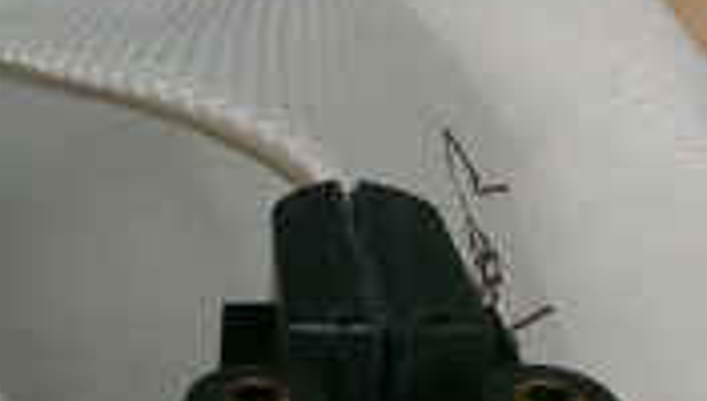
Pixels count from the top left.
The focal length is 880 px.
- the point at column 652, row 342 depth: 29.1 cm
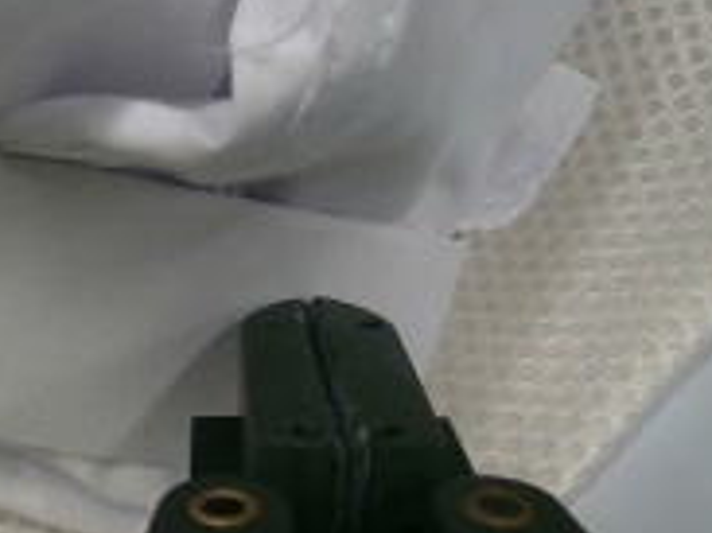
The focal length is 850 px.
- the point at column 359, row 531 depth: 6.5 cm
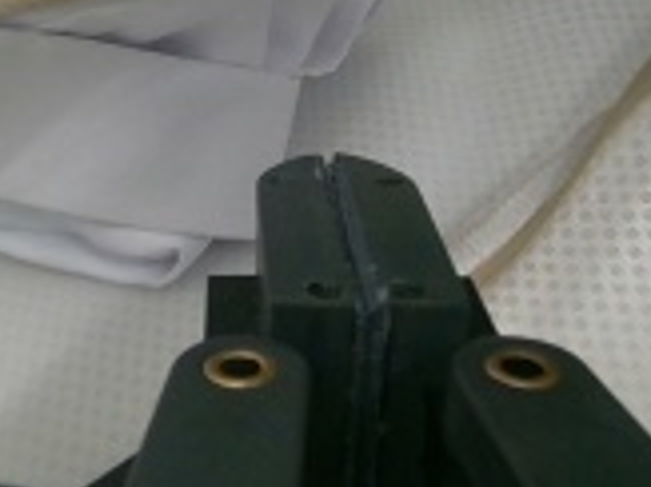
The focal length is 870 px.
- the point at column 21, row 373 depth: 17.9 cm
